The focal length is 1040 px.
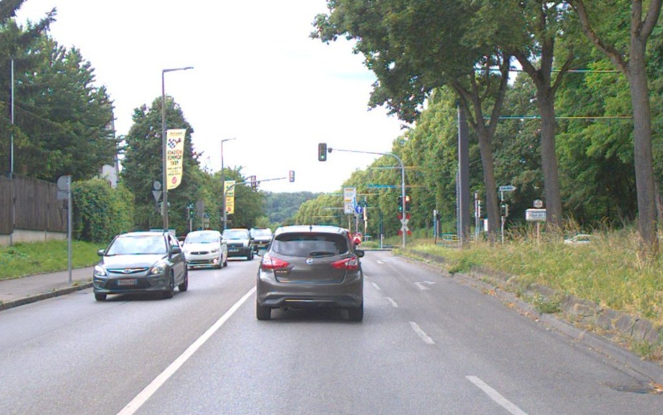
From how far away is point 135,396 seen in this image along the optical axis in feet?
30.8

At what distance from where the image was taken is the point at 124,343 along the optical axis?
45.6 feet

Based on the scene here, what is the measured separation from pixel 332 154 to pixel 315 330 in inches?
1833

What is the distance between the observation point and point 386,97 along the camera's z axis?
35036 mm

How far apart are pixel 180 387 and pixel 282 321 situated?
7.04 metres

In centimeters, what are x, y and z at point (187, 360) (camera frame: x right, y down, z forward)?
(-165, 167, 1187)

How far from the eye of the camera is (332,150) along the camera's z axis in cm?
6151

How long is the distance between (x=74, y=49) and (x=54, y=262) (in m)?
23.7

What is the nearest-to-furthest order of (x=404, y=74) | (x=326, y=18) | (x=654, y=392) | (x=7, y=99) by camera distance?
(x=654, y=392) → (x=404, y=74) → (x=326, y=18) → (x=7, y=99)

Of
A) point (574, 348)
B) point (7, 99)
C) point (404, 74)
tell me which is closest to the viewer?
point (574, 348)

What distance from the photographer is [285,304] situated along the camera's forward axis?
16.2 m

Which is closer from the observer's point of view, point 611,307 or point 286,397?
point 286,397

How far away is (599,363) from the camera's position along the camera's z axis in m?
11.9

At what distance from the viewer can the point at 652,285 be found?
14.4 metres

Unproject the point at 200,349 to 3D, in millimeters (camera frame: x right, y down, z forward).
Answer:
(-1645, 1689, 12946)

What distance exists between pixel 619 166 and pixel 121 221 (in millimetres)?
30154

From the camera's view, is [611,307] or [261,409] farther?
[611,307]

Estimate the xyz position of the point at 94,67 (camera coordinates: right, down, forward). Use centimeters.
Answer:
(-1343, -753, 5874)

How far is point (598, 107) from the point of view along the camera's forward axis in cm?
5975

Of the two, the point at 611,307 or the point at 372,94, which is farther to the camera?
the point at 372,94

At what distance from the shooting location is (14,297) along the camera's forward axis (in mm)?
23592

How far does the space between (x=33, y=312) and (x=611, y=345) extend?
12.5 meters

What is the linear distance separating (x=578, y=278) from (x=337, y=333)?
596cm
